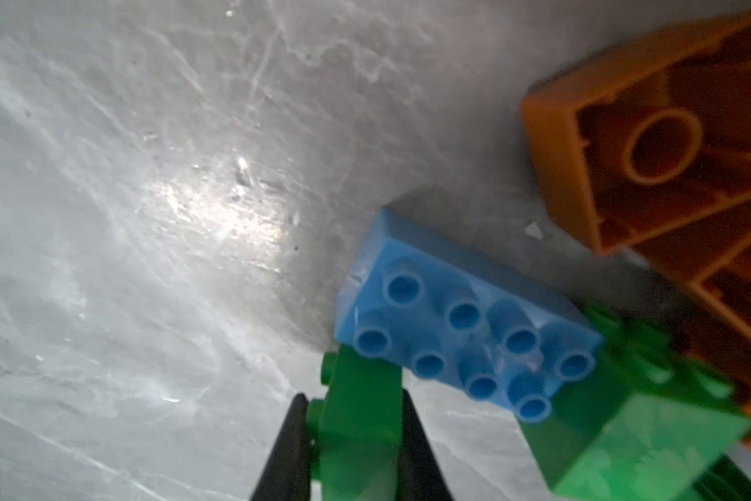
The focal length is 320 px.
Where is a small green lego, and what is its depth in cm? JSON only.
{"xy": [360, 420], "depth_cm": 7.4}
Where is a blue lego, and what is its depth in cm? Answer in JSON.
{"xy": [468, 328], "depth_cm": 7.6}
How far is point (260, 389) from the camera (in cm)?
11.9
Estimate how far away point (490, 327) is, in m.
0.081
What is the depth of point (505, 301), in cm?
7.9
